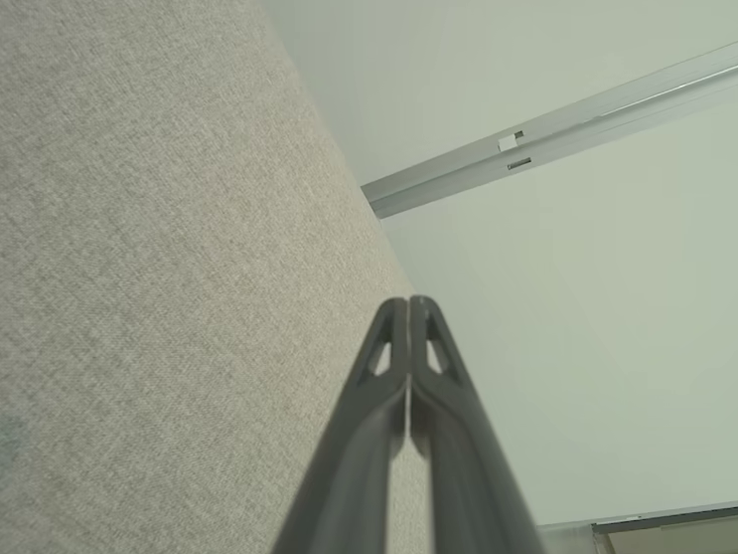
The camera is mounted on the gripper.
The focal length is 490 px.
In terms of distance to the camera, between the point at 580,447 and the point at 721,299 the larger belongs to the point at 580,447.
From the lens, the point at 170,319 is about 19 cm away.
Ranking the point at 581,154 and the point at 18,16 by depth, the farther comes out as the point at 581,154.
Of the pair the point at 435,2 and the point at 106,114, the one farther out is the point at 435,2.
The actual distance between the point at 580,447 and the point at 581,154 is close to 67 cm.
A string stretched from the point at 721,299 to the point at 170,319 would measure 89 cm.
